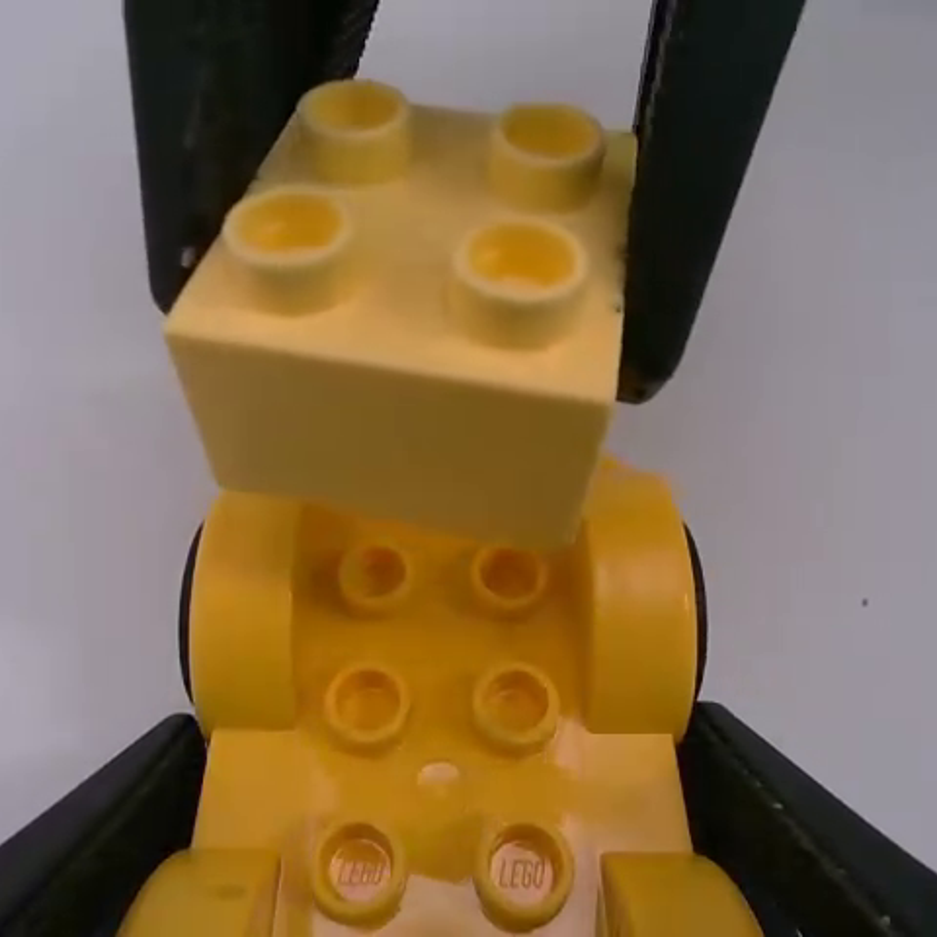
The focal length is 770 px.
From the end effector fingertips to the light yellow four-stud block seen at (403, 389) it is 6 centimeters.
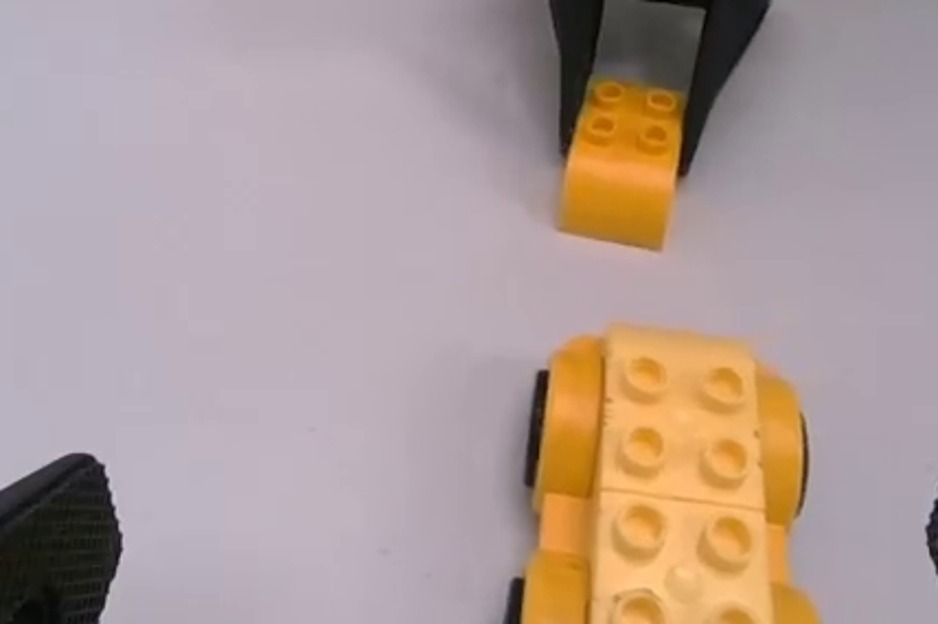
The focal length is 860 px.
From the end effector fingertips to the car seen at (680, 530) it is 8 centimeters.
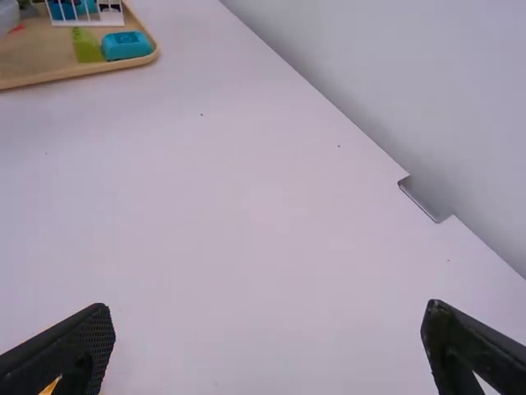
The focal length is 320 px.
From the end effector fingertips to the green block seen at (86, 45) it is 45 centimeters.
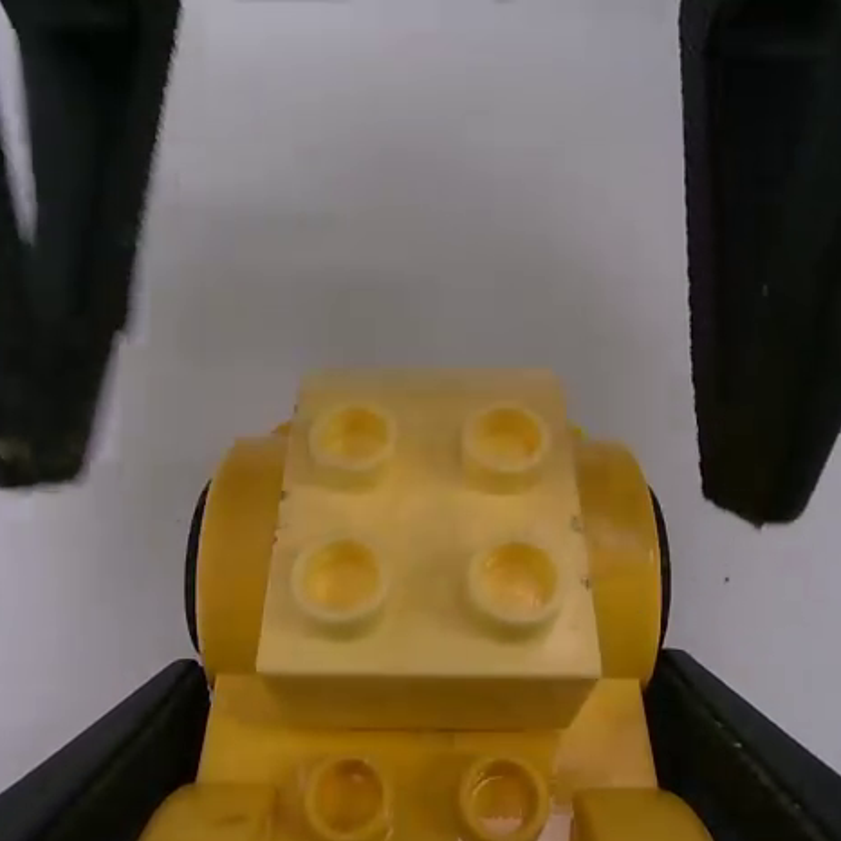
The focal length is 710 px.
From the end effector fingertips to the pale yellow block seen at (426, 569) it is 4 centimeters.
